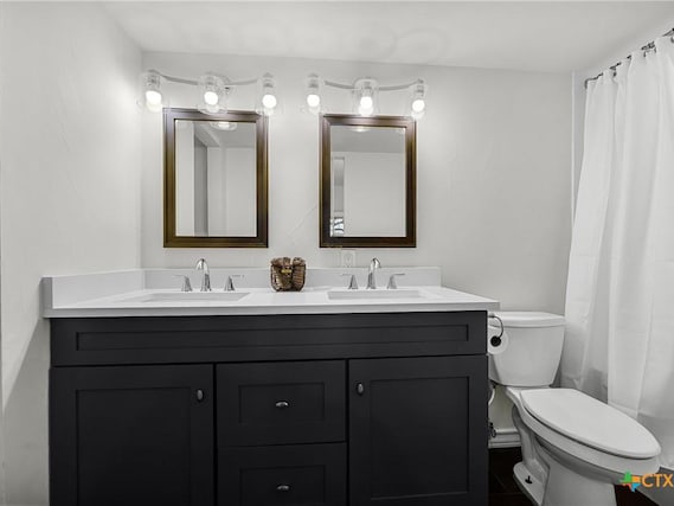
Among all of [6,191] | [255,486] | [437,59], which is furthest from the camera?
[437,59]

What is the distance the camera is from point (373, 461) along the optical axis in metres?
1.30

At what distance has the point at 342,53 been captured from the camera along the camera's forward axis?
1.85 meters

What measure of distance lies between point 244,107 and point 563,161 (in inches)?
70.3

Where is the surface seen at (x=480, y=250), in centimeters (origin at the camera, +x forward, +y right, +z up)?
(199, 80, 1)

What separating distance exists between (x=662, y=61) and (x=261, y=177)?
184cm

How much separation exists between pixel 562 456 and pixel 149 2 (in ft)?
7.86

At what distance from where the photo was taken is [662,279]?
1.42 meters

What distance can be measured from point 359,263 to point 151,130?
1268 millimetres

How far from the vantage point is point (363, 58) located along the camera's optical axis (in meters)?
1.88

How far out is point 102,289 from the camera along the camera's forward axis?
1486 millimetres

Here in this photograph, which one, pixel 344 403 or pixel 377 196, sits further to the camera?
pixel 377 196

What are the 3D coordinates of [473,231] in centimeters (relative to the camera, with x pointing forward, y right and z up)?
(198, 76, 12)

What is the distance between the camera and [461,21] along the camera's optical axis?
1584 mm

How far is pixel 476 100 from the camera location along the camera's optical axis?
6.48 feet

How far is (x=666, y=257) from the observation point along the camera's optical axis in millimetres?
1411

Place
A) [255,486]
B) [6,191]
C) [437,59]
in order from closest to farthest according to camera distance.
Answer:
[6,191], [255,486], [437,59]

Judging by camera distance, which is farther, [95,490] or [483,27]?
[483,27]

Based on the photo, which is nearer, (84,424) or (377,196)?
(84,424)

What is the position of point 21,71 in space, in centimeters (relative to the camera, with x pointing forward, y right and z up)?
(112, -97, 56)

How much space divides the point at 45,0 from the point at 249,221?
3.53 feet

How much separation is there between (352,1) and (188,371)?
5.12 feet

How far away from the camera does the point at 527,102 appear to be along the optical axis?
2.00m
